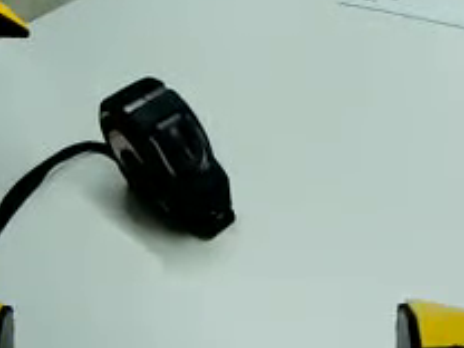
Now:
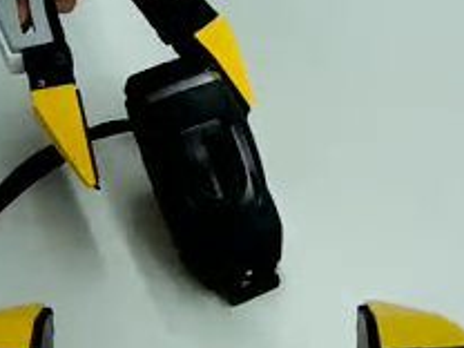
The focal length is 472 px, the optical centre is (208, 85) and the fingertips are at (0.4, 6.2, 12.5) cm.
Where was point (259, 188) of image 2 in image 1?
[210, 156]
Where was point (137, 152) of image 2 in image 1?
[108, 162]
